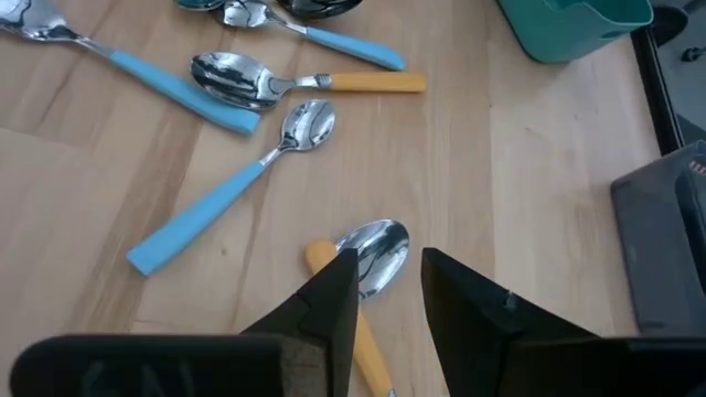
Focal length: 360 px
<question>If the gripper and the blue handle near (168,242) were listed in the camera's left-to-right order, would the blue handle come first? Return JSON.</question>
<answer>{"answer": "yes"}</answer>
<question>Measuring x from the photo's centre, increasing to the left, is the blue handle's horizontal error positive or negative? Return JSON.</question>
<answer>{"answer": "positive"}</answer>
